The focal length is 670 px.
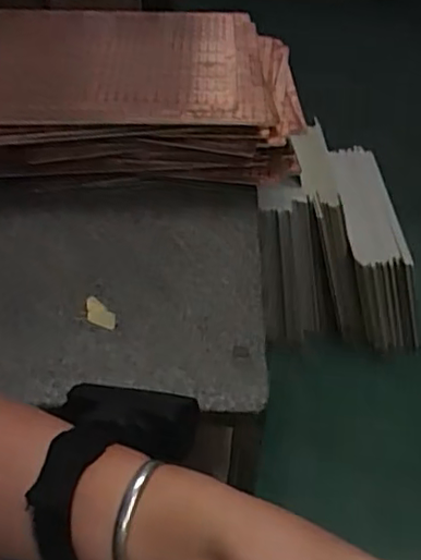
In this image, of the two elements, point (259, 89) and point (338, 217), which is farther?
point (338, 217)

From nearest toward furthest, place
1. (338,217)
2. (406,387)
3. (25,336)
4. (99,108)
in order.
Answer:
(25,336) < (99,108) < (338,217) < (406,387)

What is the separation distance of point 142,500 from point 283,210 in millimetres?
813

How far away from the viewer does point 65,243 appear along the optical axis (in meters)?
0.730

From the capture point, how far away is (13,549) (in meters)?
0.326

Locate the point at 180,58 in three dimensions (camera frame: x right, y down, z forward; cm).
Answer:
(-3.7, -27.3, 82.3)

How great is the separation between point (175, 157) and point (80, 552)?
532mm

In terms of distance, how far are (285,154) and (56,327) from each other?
0.347 m

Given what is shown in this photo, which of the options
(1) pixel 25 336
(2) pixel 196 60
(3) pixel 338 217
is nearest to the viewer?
(1) pixel 25 336

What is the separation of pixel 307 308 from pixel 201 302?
0.611 metres

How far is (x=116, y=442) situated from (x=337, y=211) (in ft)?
2.718

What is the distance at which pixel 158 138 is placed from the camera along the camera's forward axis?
2.452ft

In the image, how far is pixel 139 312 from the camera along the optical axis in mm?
668

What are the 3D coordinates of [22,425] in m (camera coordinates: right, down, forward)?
(-0.098, 0.076, 0.345)

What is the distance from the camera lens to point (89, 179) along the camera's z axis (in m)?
0.775

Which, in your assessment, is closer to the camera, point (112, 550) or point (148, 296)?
point (112, 550)

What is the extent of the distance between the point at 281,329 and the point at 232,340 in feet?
2.155

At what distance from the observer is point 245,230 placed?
0.757 m

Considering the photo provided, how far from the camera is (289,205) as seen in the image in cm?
108.1

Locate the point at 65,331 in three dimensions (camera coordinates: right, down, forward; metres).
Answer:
(-0.142, 0.051, 0.650)

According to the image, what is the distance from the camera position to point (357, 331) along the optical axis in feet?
4.198

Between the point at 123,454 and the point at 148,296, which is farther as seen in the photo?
the point at 148,296

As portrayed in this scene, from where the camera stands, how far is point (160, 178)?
2.584 ft
